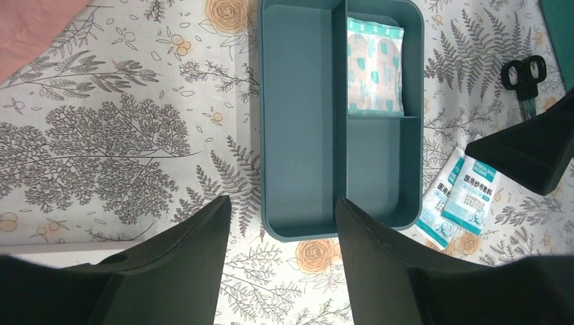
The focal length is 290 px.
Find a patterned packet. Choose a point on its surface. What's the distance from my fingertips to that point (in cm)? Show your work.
Where the fingertips would meet: pixel (284, 202), depth ≈ 14.9 cm
Patterned packet: pixel (374, 64), depth ≈ 28.5 cm
Forward = object depth - fingertip depth = 28.5 - 14.9 = 13.6 cm
Right of the fingertips ≈ 8.7 cm
Down from the fingertips ≈ -11.8 cm
Total distance = sqrt(forward^2 + right^2 + down^2) = sqrt(13.6^2 + 8.7^2 + (-11.8)^2) = 20.0 cm
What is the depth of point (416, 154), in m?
0.281
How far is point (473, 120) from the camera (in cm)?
32.3
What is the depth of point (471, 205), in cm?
32.0
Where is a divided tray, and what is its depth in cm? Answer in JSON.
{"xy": [298, 101], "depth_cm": 27.3}
